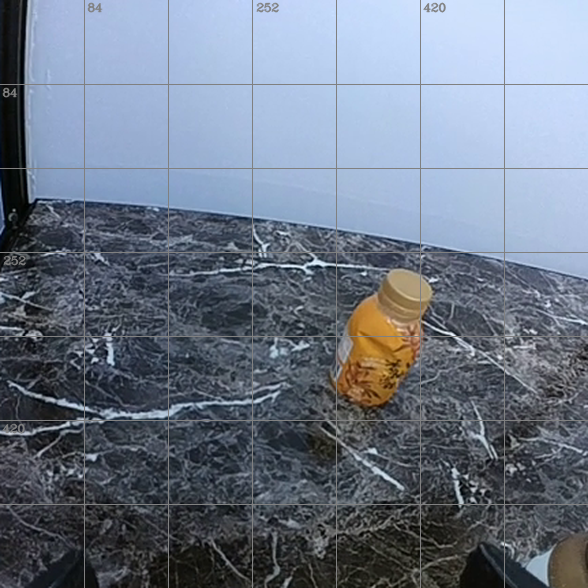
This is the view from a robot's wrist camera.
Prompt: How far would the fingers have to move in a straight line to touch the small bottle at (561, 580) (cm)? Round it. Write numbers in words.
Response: seventeen centimetres

